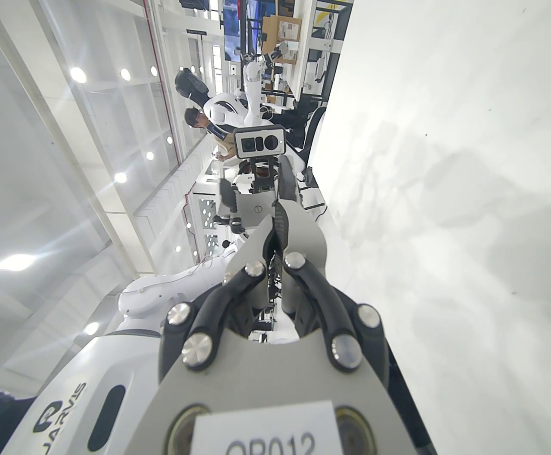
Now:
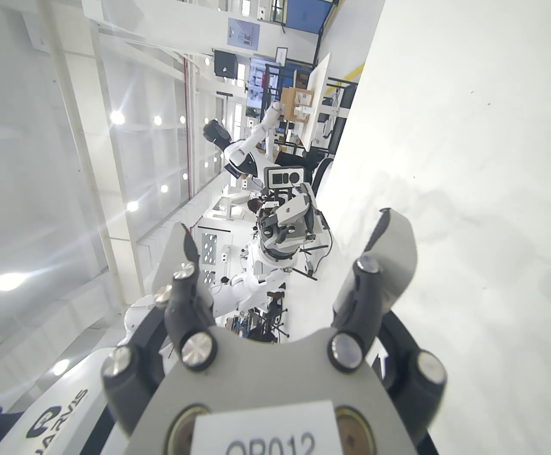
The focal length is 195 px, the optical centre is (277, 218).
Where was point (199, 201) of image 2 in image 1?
[189, 166]
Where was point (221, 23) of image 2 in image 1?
out of view
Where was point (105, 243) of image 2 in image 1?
[102, 218]
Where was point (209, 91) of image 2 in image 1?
[178, 30]
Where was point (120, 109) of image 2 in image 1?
[79, 63]
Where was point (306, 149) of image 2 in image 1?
[296, 98]
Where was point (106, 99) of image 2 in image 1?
[56, 51]
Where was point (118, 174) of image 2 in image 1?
[96, 144]
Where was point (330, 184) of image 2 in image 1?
[322, 142]
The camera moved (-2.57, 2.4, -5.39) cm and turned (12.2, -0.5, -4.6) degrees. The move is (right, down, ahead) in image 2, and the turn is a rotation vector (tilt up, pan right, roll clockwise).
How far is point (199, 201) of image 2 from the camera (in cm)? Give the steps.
Same point in image 1: (189, 166)
Lens distortion: small
Without the rotation = (189, 166) rotated by (-12.2, 0.5, 4.6) degrees = (197, 202)
Disparity in x = 197 - 199 = -2 px, too small to triangulate
Depth by eye ≈ 584.0 cm
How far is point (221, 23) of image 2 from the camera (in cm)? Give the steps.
Same point in image 1: out of view, so can't triangulate
Depth by eye ≈ 411.8 cm
